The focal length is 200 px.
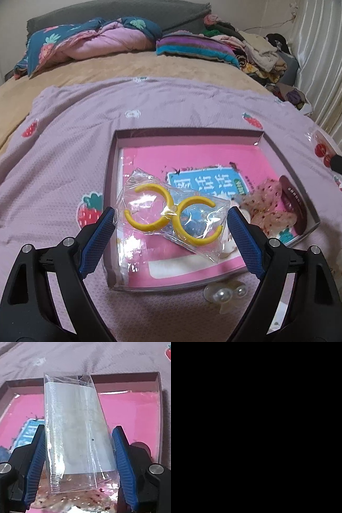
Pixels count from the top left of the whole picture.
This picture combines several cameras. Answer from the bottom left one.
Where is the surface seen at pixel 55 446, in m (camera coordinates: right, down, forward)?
(-0.018, 0.012, 0.121)

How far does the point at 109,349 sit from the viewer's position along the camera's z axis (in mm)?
391

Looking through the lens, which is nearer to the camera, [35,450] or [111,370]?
[35,450]

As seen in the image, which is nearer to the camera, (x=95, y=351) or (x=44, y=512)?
(x=44, y=512)

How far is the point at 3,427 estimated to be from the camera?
1.149ft

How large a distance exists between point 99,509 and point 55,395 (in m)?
0.15

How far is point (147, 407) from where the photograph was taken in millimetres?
282

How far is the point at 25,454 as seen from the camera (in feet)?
0.31

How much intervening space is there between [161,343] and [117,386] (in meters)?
0.15

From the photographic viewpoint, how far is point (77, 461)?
0.12 metres

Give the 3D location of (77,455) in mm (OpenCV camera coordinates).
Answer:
(-5, 17, 119)

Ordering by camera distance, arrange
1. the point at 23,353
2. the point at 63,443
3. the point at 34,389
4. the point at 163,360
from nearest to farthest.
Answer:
the point at 63,443 < the point at 163,360 < the point at 34,389 < the point at 23,353

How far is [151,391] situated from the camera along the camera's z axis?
11.55 inches

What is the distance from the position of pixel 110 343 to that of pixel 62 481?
1.207 ft

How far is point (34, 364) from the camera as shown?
1.431 feet

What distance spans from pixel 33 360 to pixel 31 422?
0.645 feet

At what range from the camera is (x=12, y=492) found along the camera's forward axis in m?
0.07

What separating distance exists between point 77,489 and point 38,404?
0.27 m

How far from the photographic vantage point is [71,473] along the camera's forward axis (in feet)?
0.38

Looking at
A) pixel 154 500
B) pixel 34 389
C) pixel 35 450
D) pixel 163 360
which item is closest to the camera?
pixel 154 500

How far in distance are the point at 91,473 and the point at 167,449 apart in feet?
0.50

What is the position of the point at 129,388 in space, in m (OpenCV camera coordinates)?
(0.070, -0.060, 0.305)

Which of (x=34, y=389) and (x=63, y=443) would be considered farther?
(x=34, y=389)
